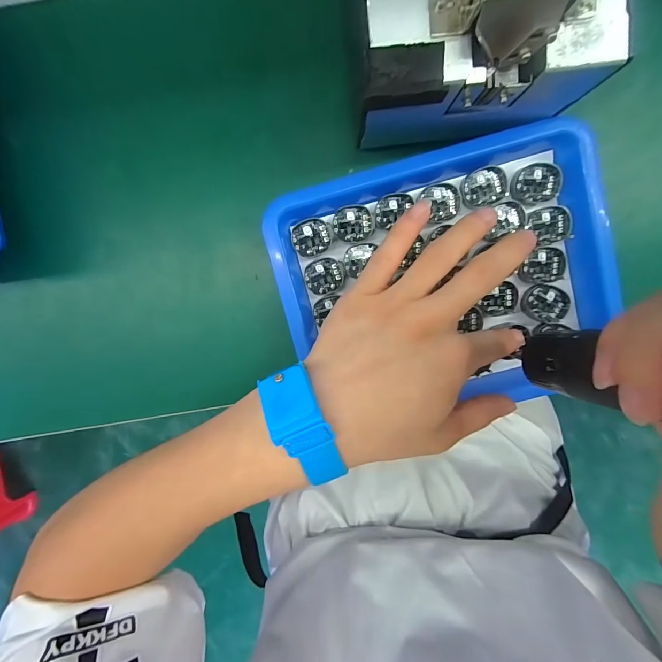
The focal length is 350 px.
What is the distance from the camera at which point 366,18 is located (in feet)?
0.530

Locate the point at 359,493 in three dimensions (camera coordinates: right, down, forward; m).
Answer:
(0.026, 0.153, 0.331)

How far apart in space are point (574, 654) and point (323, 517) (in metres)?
0.201

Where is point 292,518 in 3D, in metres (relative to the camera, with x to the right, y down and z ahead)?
(-0.039, 0.190, 0.358)

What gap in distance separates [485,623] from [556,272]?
0.231 metres

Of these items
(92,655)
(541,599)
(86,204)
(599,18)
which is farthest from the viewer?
(86,204)

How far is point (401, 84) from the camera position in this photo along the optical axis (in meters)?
0.166

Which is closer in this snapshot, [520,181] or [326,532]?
[520,181]

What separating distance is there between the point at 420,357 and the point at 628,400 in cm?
8.0

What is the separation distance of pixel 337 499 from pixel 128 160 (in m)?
0.334

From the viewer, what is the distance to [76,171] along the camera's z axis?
0.254 m

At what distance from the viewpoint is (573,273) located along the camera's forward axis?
0.810 ft

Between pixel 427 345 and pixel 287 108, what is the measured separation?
0.671ft

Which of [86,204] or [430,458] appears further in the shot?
[430,458]

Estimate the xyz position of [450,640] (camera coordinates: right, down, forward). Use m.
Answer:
(0.070, 0.183, 0.208)

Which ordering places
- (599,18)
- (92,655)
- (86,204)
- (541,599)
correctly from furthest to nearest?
(86,204) > (541,599) > (92,655) > (599,18)

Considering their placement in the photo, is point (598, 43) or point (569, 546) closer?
point (598, 43)

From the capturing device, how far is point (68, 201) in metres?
0.254

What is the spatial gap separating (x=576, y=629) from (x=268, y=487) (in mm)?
198

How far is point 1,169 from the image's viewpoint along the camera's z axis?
0.817ft

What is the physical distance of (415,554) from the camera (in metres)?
0.261

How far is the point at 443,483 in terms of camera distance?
1.071 ft

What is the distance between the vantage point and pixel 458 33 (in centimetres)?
16.1
